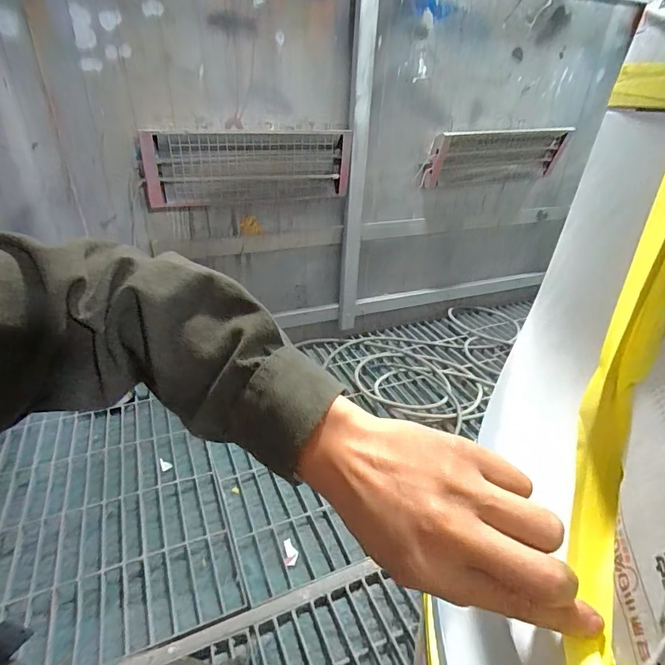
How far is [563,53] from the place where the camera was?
5.116 ft

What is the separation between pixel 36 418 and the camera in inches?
46.76

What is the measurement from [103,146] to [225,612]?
1.216 metres

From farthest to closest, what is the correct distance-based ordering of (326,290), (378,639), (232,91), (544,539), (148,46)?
(326,290) → (232,91) → (148,46) → (378,639) → (544,539)

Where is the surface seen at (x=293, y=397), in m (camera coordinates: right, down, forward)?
(-0.024, 0.040, 0.247)

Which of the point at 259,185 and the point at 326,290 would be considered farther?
the point at 326,290

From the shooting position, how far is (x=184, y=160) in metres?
1.136

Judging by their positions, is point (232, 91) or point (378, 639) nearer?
point (378, 639)

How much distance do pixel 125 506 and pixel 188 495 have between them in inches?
5.94

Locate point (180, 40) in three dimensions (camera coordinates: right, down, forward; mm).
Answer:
(-404, -778, 1085)

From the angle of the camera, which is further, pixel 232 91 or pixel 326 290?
pixel 326 290

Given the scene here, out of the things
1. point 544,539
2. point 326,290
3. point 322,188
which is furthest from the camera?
point 326,290

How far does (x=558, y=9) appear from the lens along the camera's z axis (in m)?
1.473

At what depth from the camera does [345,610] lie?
84.0cm

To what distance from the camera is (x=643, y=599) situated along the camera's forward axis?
17.3cm

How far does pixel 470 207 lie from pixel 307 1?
0.996m

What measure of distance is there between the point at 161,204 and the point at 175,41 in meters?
0.418

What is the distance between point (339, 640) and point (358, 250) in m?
1.264

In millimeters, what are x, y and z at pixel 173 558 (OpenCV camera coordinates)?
(-361, 512, 924)

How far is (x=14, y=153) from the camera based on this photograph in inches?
40.91

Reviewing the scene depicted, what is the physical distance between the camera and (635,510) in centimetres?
18.5

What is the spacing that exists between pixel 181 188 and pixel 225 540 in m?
0.946

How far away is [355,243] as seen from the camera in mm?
1617
